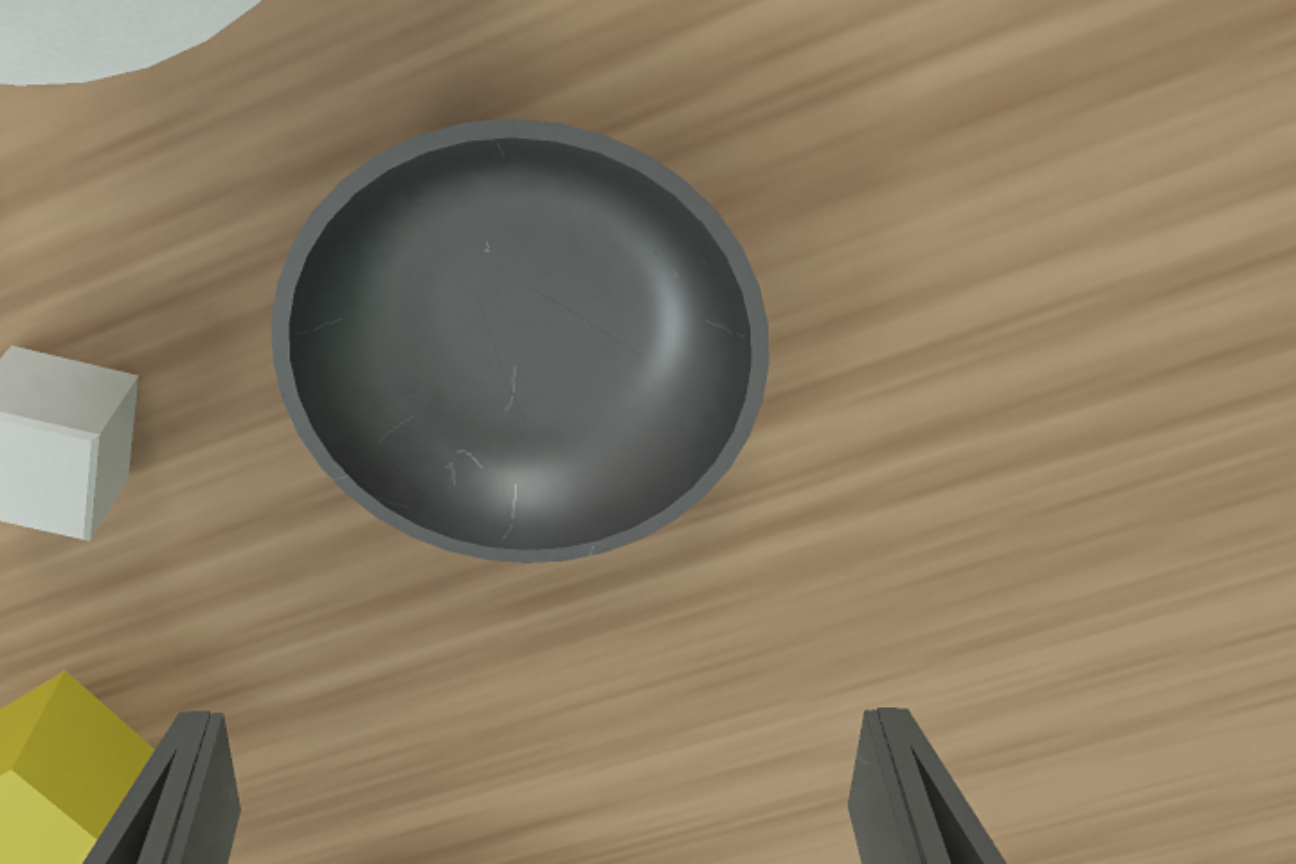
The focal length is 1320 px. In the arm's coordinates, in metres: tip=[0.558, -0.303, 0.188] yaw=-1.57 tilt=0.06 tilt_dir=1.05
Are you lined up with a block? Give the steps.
Block: pixel (45, 443)
Where the gripper would land: (581, 253)
Gap right in the picture ≈ -0.094 m
Gap up in the picture ≈ -0.030 m
Picture right, in the arm's axes = (cos(yaw), sin(yaw)) = (cos(-1.57), sin(-1.57)) = (0.001, -1.000)
Picture up, in the arm's axes = (-sin(yaw), cos(yaw)) = (1.000, 0.001)
Move = gap right × picture right + gap up × picture up = -0.094 × (0.001, -1.000) + (-0.030) × (1.000, 0.001) = (-0.030, 0.094) m
New position = tip + move = (0.558, -0.303) + (-0.030, 0.094) = (0.528, -0.209) m
Distance to move = √((-0.030)² + 0.094²) = 0.099 m
Lined up (within 0.02 m)? 0.099 ≥ 0.02, so no
